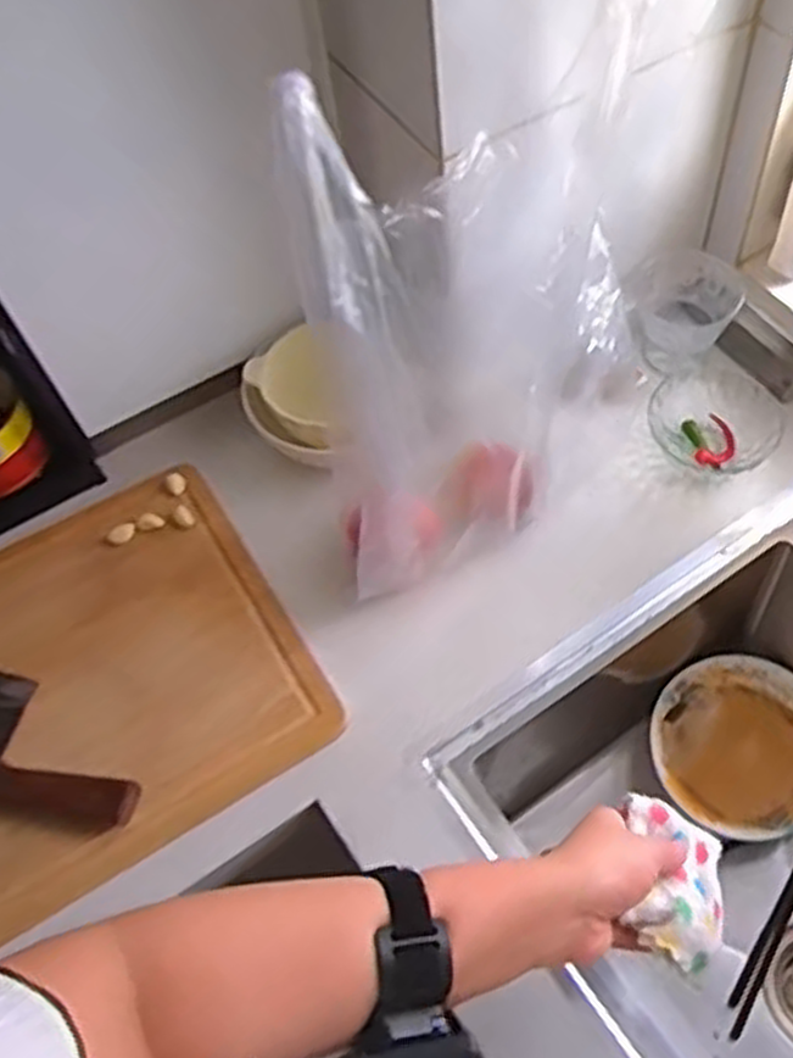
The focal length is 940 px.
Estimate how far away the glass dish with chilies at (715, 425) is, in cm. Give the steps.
Opposite edges: (646, 418), (783, 418)
True span ≈ 12.7 cm
Span in pixels = 783 − 646 = 137 px
Distance from the camera = focal length × true span ÷ span in pixels = 940 × 12.7 ÷ 137 = 87.1 cm
